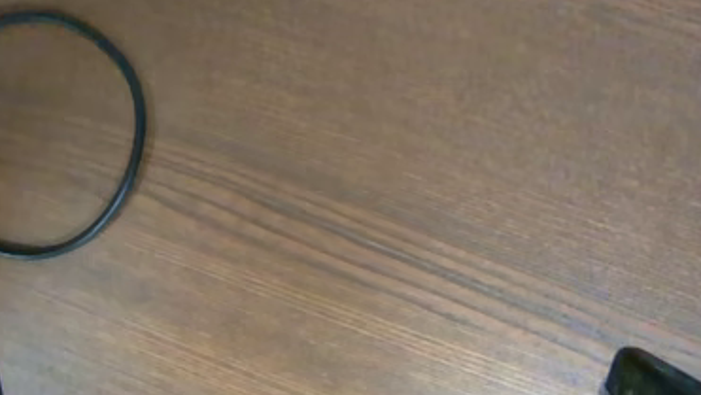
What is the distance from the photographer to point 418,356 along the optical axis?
13.16 inches

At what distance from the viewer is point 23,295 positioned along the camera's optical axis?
341mm

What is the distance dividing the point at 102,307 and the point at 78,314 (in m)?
0.015

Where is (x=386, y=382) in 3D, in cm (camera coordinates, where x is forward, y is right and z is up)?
(33.5, 1.8, -9.8)

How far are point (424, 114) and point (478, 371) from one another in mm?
138

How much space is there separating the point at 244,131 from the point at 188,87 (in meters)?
0.041

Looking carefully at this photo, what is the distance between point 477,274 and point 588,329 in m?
0.063

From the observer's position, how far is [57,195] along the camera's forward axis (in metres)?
0.339

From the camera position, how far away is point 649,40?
0.325 metres

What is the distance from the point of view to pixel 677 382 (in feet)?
0.277

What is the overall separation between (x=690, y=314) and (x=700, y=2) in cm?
16.0

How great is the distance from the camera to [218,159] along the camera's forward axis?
33.5 cm

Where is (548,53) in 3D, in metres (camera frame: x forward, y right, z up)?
(0.327, 0.103, 0.076)

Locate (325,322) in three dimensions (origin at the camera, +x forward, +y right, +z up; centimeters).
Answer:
(33.6, -1.4, -6.7)

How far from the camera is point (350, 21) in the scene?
12.98 inches

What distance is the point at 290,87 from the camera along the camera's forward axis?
1.089 ft

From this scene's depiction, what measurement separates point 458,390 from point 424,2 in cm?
20.7

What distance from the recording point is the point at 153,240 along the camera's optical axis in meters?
0.337
